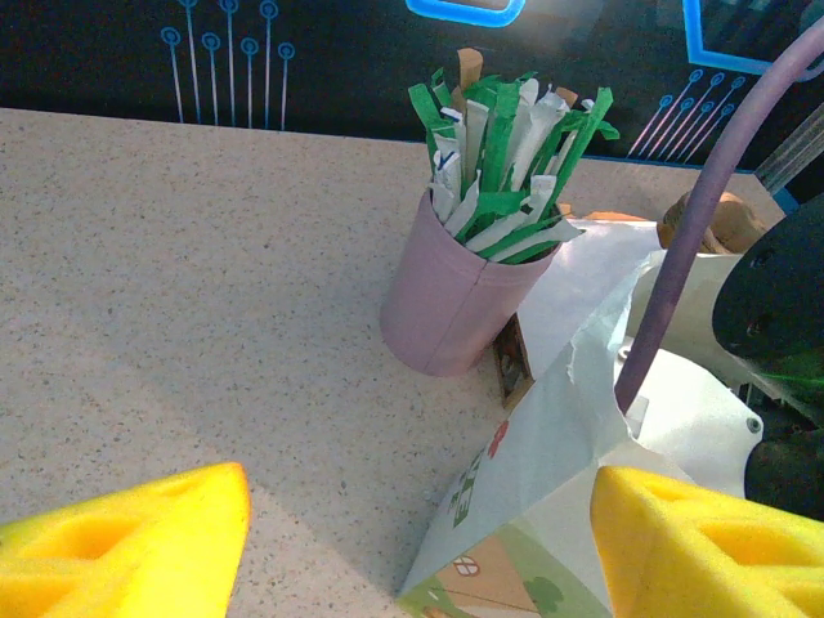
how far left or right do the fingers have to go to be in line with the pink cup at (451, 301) right 22 mm
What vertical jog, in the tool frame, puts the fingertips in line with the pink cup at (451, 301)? down 85 mm
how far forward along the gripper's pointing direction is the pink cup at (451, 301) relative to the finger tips approx. 253 mm
